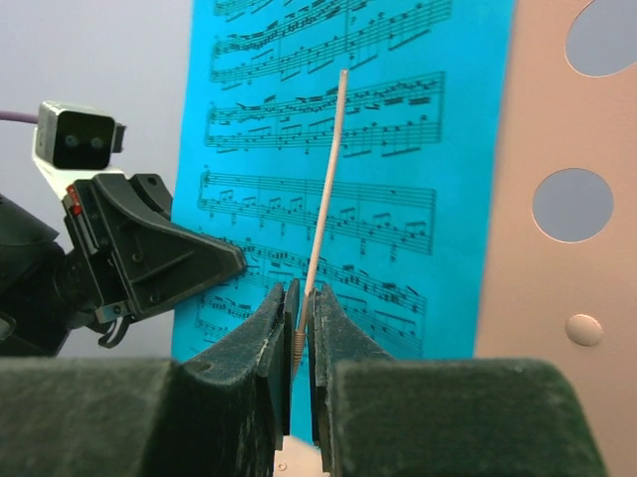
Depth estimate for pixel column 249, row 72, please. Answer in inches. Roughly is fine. About 8 inches.
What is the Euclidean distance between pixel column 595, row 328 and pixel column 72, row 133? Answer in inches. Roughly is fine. Best guess: 12 inches.
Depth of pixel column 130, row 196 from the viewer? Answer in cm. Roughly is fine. I'd say 26 centimeters.
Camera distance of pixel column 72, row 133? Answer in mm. Pixel column 72, row 133 sits about 267 millimeters away.
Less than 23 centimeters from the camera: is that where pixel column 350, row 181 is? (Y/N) Y
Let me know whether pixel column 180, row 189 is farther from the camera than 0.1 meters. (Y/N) Y
